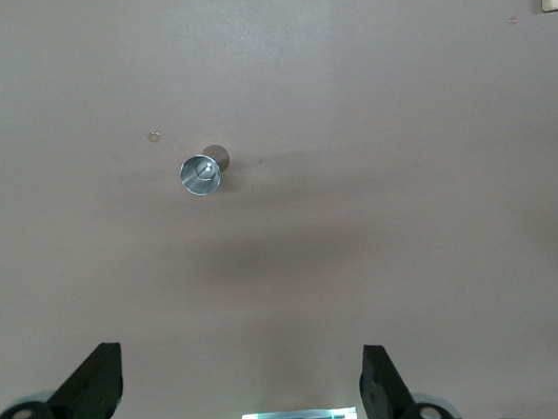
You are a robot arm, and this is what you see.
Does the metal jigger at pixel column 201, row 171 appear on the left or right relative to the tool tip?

left

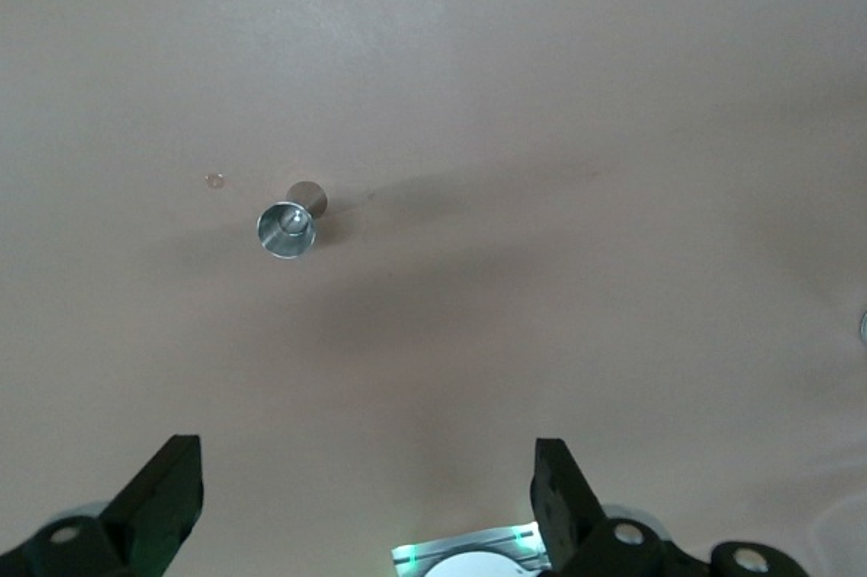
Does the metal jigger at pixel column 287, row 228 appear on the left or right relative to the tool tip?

left

